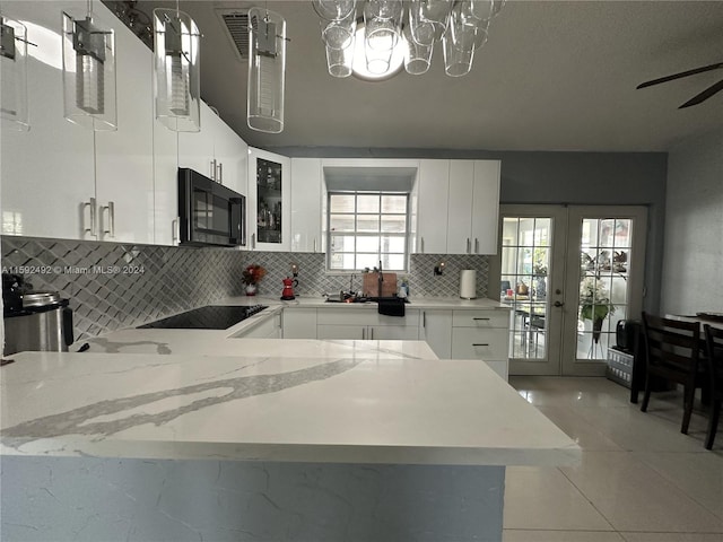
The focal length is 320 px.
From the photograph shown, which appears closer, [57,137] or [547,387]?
[57,137]

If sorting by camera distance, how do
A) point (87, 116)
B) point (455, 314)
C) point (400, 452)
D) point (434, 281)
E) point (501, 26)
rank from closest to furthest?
1. point (400, 452)
2. point (87, 116)
3. point (501, 26)
4. point (455, 314)
5. point (434, 281)

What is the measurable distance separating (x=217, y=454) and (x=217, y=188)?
1.97m

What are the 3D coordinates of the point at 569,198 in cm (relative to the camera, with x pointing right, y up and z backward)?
(235, 82, -363)

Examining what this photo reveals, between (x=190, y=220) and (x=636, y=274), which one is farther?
(x=636, y=274)

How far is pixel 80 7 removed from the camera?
115 centimetres

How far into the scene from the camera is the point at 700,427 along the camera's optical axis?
263 cm

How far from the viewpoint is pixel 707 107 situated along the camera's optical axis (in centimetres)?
270

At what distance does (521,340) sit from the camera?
3.83 meters

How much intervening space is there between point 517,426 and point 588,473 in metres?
2.18

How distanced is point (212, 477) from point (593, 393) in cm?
390

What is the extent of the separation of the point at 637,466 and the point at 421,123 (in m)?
3.06

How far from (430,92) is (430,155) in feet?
3.83

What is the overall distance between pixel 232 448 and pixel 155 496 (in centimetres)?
26

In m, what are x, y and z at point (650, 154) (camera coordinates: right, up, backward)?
(3.22, 1.30, -3.59)

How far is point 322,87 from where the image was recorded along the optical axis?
7.93 feet

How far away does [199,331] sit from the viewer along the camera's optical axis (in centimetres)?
178

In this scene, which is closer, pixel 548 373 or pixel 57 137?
pixel 57 137

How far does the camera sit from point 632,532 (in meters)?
1.63

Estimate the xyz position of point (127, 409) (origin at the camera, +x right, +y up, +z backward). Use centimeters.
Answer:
(-44, -26, -60)

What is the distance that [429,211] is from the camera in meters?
3.29

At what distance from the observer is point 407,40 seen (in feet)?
3.45

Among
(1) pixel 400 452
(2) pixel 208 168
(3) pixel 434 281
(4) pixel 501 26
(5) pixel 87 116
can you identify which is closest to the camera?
(1) pixel 400 452
